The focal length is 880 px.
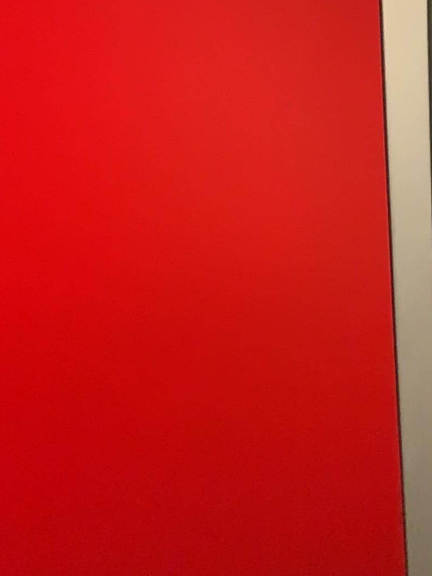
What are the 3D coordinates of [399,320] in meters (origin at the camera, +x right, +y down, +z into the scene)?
(0.20, 0.04, 0.97)

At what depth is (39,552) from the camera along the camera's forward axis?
3.07 ft

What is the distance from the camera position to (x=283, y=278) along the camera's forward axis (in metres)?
0.91

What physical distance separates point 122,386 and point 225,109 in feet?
0.97

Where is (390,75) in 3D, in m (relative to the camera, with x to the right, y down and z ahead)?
(0.18, -0.21, 0.87)

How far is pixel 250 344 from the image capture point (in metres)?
0.92

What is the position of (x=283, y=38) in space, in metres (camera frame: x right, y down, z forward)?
(0.06, -0.24, 0.82)

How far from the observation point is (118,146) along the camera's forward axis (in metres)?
0.81

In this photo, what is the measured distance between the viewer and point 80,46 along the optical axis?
2.51ft

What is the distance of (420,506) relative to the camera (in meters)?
1.07

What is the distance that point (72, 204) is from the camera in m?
0.81

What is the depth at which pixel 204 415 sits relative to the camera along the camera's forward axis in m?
0.94

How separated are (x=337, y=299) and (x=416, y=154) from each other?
0.17 metres

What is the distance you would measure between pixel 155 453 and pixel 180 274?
0.65ft

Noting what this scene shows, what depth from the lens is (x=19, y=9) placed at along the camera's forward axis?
0.74 metres
